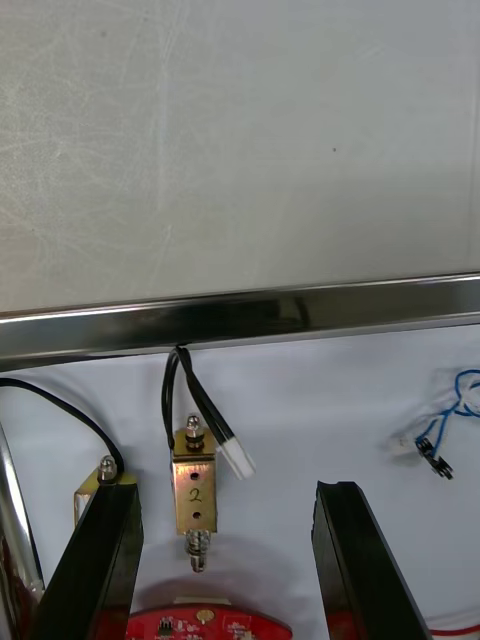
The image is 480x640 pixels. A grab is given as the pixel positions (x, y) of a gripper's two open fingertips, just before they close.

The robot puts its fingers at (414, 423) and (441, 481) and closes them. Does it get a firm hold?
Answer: No

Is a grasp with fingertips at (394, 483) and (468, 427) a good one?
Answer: Yes

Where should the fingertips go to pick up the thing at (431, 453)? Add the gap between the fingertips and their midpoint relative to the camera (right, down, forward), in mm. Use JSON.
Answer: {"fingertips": [[398, 477], [457, 428]], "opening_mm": 28, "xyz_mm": [72, 52, 141]}

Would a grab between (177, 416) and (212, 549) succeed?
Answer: No

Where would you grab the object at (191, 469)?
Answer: [[144, 494], [250, 478]]

